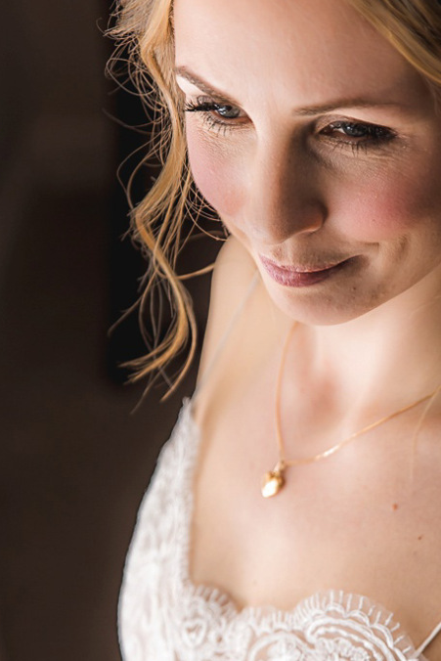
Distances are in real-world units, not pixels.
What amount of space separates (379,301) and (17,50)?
2927 mm

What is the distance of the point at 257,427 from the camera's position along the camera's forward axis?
3.60 feet

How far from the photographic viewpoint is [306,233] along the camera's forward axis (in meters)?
0.81

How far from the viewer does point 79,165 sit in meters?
3.68

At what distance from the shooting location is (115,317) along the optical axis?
2891 mm

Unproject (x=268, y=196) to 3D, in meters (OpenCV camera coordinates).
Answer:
(0.03, -0.08, 0.79)

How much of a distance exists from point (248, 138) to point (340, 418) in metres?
0.29

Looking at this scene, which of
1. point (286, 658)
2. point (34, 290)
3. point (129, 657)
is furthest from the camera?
point (34, 290)

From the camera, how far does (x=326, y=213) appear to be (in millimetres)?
803

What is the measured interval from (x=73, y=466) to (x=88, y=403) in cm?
21

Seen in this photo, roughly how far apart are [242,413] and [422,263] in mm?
333

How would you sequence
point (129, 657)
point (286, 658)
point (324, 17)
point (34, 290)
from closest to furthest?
point (324, 17) < point (286, 658) < point (129, 657) < point (34, 290)

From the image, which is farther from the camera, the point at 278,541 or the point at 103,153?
the point at 103,153

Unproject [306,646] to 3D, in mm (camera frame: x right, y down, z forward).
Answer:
(61, 224, 903)

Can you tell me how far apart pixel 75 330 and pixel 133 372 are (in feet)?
1.00

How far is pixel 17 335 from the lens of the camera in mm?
3149

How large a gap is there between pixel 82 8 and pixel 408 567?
2.97 metres

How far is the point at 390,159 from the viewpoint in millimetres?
777

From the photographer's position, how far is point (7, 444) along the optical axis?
9.26ft

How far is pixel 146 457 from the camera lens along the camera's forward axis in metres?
2.74

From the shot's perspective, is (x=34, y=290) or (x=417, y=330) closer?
(x=417, y=330)

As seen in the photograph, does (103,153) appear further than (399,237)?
Yes

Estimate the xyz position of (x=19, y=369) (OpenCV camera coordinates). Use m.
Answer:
(-0.47, 0.09, 3.04)
